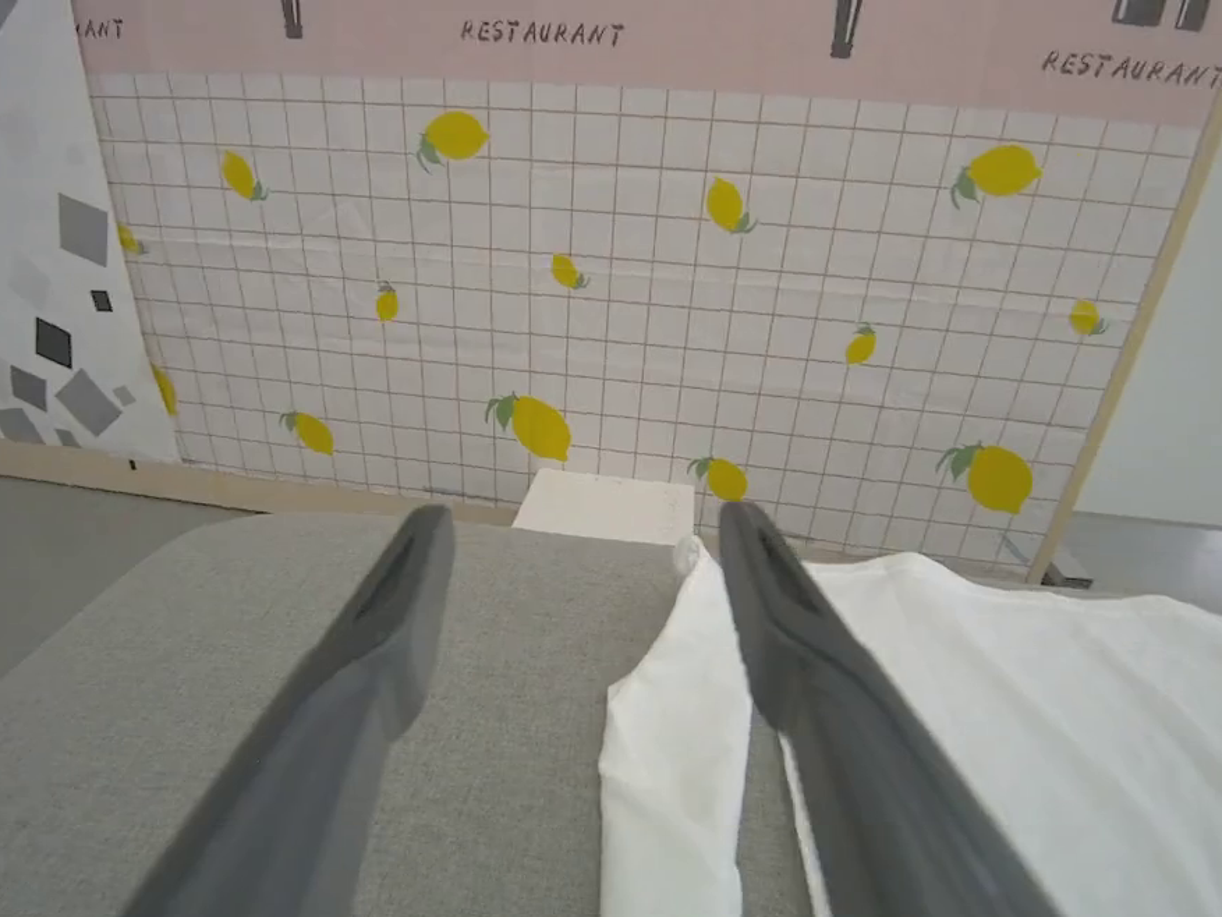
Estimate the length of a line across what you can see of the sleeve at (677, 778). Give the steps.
Real size ≈ 5.6 cm
Edges: (599, 775), (745, 781)
Size in the image = √((745 - 599)² + (781 - 775)²) = 146 px
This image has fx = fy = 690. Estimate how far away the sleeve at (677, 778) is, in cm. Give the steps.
Depth = focal length · real size / size in the image = 690 · 5.6 / 146 = 26.5 cm
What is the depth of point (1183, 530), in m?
1.092
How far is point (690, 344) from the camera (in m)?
0.855
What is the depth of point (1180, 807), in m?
0.253
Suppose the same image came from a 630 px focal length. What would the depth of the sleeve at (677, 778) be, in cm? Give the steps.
Depth = focal length · real size / size in the image = 630 · 5.6 / 146 = 24.2 cm
